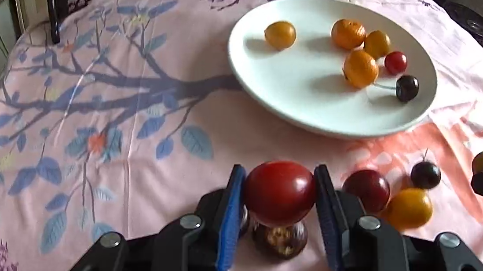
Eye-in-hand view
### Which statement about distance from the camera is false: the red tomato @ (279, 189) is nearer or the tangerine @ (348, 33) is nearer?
the tangerine is nearer

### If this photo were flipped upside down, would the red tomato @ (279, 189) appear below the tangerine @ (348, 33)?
no

